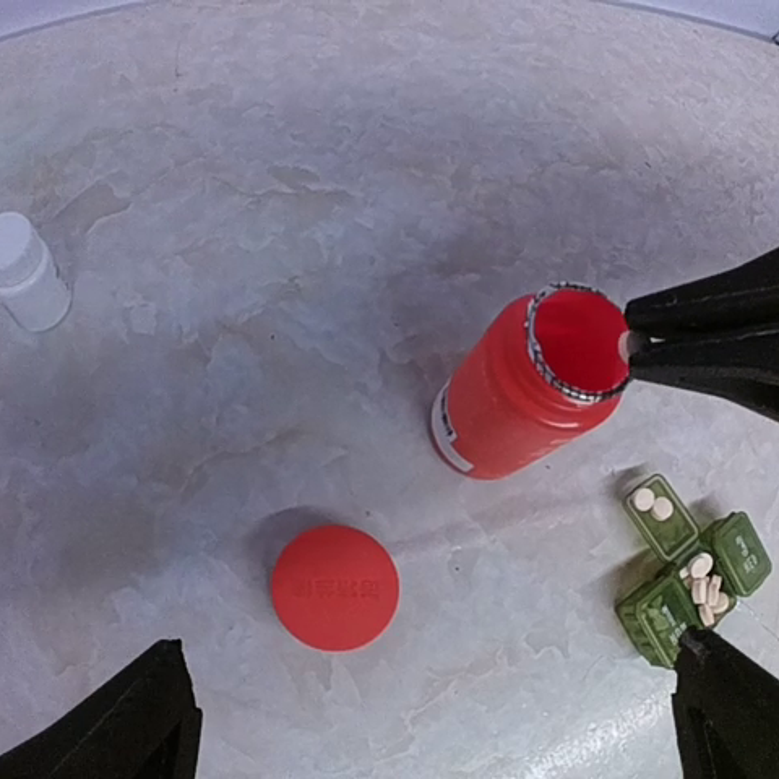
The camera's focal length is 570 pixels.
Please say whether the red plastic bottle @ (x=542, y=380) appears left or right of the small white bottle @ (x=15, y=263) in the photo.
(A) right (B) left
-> (A) right
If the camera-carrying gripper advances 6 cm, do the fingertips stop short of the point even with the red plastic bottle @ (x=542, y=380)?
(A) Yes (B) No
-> (A) Yes
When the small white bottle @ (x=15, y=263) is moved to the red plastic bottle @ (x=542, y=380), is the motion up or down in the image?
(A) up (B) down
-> (B) down
